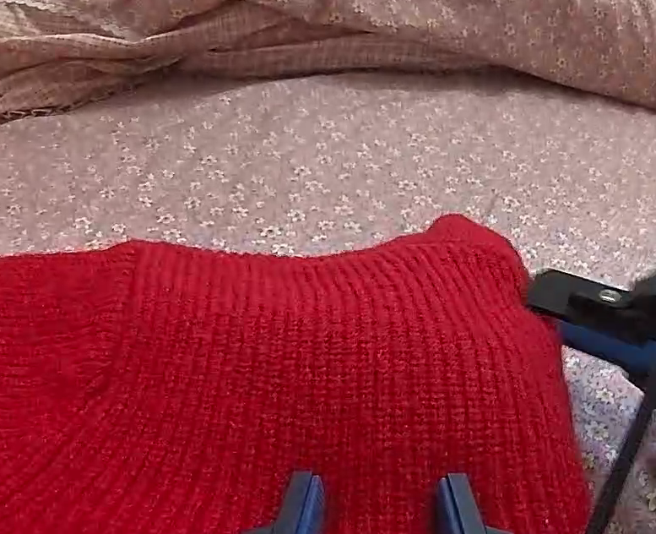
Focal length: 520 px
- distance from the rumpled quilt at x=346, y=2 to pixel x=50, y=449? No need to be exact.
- about 41 cm
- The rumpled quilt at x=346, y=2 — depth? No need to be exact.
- about 41 cm
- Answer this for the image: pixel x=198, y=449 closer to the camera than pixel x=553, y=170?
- yes
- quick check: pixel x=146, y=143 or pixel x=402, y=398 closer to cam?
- pixel x=402, y=398
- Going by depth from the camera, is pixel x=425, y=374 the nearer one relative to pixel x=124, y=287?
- yes
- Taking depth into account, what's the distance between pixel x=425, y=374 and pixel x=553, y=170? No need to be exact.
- about 28 cm
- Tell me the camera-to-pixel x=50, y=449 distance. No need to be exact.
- about 12 cm
